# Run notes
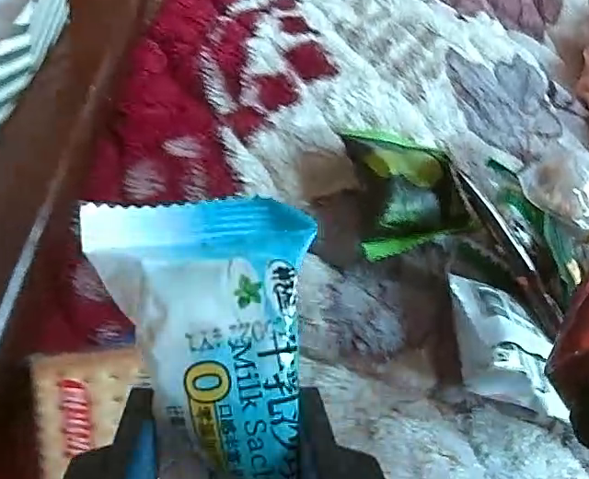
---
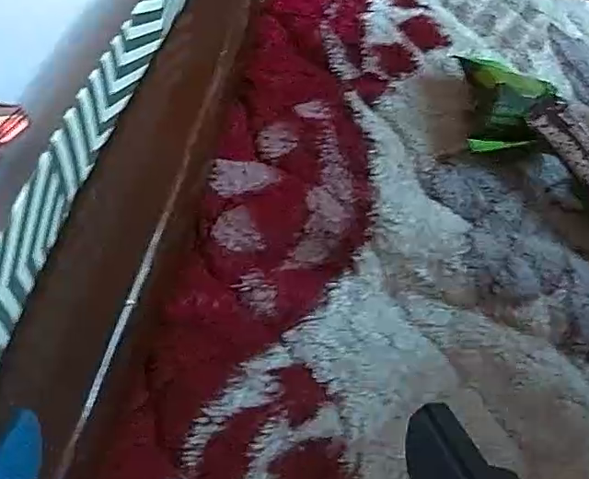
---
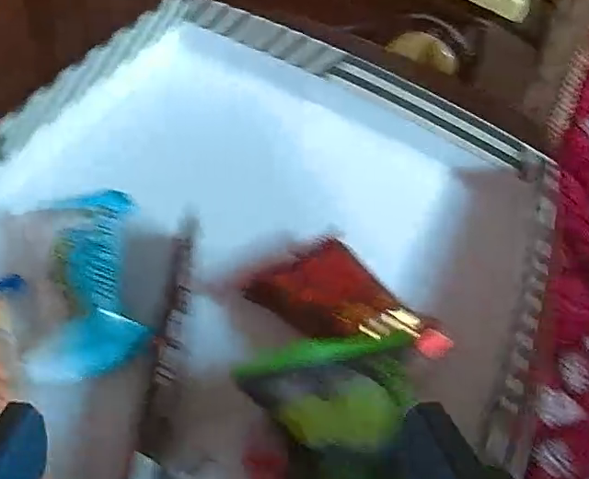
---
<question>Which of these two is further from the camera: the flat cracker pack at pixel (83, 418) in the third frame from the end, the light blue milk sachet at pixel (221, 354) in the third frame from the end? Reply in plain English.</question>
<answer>The flat cracker pack is deeper.</answer>
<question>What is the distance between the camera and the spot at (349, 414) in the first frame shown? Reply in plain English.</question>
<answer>Close to 20.5 cm.</answer>
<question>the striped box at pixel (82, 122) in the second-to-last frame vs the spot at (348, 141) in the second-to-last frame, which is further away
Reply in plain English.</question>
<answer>The spot at (348, 141) in the second-to-last frame, by depth.</answer>
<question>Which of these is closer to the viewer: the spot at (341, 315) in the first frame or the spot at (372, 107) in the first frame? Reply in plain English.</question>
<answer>The spot at (341, 315) in the first frame, I think.</answer>
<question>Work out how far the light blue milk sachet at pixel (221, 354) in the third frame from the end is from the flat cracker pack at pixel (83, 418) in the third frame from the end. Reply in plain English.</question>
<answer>It's about 8.8 cm.</answer>
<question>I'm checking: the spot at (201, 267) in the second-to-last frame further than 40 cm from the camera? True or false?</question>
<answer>False</answer>
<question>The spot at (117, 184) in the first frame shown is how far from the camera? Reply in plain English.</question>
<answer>It's 23.7 cm away.</answer>
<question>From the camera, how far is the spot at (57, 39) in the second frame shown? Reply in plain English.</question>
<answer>It's 24.2 cm away.</answer>
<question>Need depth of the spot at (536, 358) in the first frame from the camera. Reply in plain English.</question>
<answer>It's about 20.5 cm away.</answer>
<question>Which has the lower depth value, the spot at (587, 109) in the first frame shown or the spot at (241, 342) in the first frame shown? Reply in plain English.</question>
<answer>Going with the spot at (241, 342) in the first frame shown.</answer>
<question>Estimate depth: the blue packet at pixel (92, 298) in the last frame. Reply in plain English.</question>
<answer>About 18.0 cm from the camera.</answer>
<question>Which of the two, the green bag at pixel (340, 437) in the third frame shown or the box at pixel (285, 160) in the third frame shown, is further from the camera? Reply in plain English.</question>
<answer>My answer is the box.</answer>
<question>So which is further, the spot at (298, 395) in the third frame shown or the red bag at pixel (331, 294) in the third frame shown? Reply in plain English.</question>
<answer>Probably the red bag at pixel (331, 294) in the third frame shown.</answer>
